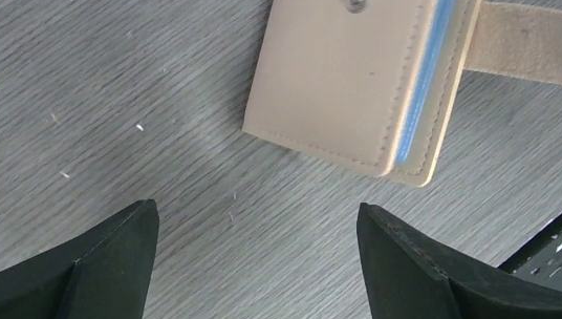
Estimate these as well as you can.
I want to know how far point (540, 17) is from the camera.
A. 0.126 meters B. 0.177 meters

A. 0.126 meters

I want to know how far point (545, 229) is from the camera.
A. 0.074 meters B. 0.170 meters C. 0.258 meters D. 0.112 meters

C. 0.258 meters

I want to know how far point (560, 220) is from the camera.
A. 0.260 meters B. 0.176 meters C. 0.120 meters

A. 0.260 meters

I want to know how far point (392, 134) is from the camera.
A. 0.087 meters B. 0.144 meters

B. 0.144 meters

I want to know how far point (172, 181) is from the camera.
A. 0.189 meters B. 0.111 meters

A. 0.189 meters

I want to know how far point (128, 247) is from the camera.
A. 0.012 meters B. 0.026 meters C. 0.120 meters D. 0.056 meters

C. 0.120 meters

